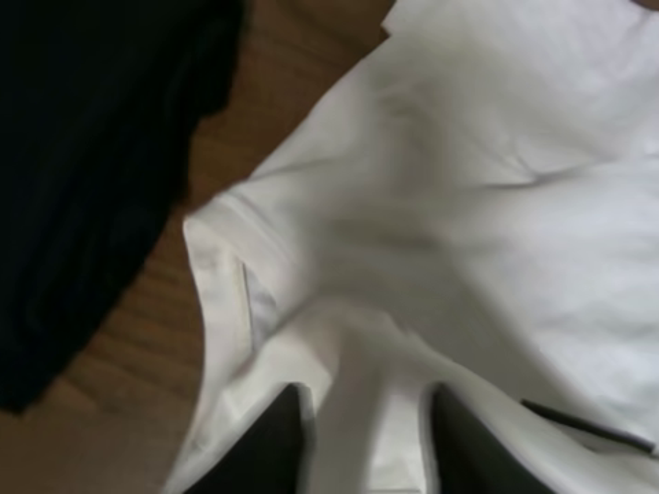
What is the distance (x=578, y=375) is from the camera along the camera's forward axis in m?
0.22

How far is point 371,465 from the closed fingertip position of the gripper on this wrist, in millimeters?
112

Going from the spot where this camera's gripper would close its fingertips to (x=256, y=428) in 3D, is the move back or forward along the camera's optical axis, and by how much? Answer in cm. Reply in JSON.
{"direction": "back", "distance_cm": 2.3}

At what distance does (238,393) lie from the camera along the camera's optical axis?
0.685ft

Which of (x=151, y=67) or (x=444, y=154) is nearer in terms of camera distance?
(x=151, y=67)

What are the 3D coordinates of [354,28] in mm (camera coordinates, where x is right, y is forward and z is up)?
(15, 256, 126)

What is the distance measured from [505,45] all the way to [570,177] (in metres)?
0.09

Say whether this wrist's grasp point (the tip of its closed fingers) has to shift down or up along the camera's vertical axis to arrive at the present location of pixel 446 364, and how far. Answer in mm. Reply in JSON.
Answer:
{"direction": "down", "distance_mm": 24}

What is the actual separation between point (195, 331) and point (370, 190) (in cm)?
11.3

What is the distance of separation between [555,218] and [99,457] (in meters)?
0.26

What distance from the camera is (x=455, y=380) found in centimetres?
20.9

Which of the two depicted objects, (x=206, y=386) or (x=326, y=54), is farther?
(x=326, y=54)

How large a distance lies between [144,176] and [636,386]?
0.27 meters

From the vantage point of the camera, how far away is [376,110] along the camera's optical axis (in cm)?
24.7

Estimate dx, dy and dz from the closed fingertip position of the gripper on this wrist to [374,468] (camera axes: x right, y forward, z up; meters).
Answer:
(0.012, 0.094, -0.061)

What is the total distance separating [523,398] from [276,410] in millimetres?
183

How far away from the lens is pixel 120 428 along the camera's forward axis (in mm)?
210

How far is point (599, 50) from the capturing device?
0.856 ft

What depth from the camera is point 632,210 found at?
241mm

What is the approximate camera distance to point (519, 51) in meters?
0.26

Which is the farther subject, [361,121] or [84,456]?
[361,121]

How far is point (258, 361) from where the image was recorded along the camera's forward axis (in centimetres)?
21.1

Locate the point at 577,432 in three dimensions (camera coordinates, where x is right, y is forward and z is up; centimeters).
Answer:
(12.6, 21.5, -9.5)

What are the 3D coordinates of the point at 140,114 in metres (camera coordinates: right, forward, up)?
(-0.086, 0.213, 0.061)

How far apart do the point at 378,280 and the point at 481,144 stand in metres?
0.10
